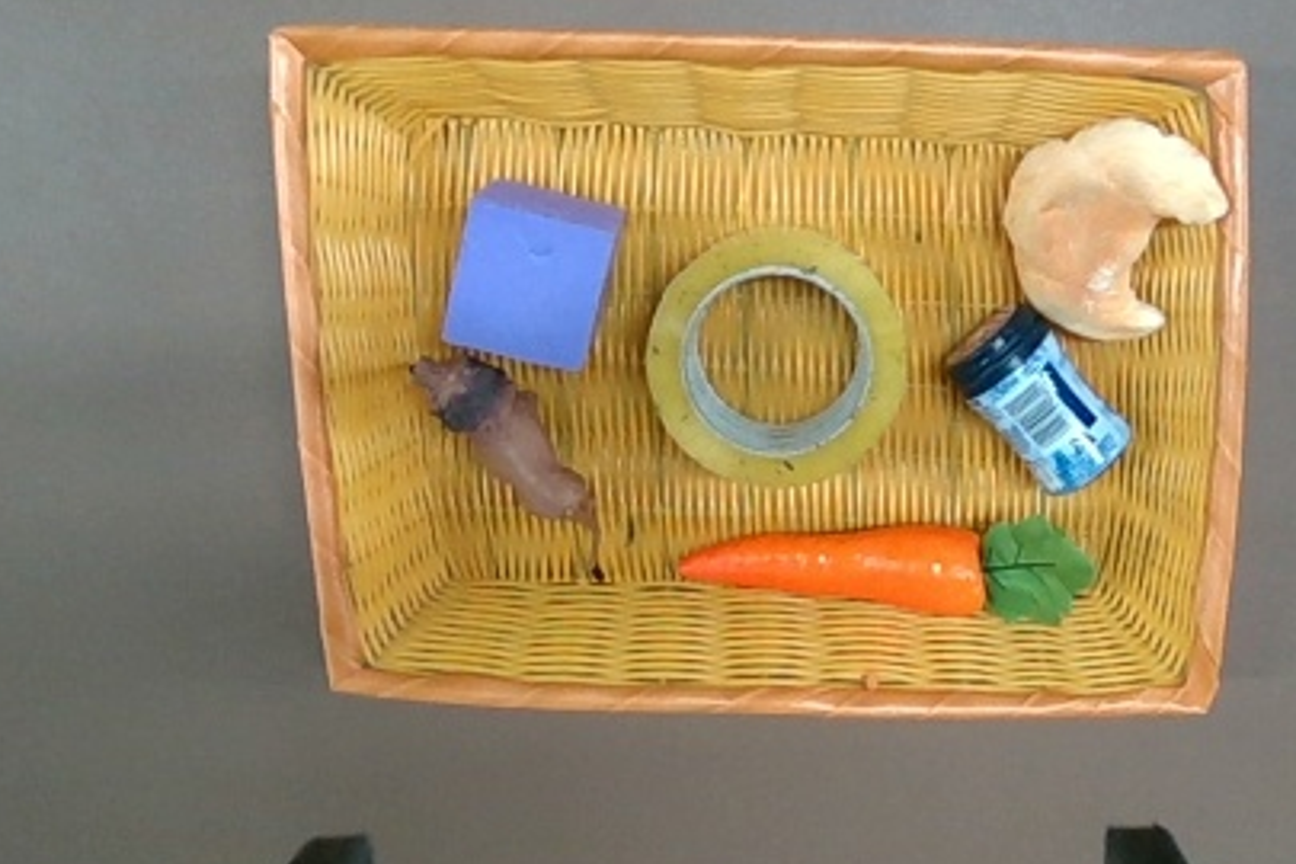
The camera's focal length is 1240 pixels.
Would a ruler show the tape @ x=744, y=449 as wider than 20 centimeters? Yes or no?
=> No
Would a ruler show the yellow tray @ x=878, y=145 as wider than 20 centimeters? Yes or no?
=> Yes
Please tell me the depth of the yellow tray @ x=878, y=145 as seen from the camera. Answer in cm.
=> About 56.0 centimeters
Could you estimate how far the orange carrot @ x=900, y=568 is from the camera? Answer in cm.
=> About 57.0 centimeters
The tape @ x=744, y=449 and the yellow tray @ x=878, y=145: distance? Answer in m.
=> About 0.150 meters
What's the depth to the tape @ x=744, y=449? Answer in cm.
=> About 54.0 centimeters
